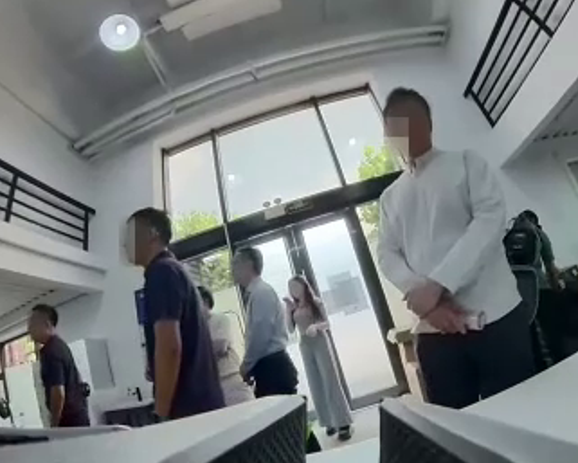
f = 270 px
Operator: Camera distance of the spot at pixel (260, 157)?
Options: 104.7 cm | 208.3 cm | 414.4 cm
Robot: 414.4 cm
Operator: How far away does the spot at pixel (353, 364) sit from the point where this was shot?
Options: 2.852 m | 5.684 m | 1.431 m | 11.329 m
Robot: 2.852 m
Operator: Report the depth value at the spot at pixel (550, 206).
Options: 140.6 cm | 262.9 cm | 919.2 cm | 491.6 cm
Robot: 262.9 cm
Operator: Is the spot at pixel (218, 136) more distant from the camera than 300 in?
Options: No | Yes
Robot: No
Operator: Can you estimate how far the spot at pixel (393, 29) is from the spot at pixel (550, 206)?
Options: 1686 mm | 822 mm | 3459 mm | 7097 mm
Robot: 3459 mm
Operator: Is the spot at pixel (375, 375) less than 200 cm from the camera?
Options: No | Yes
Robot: No
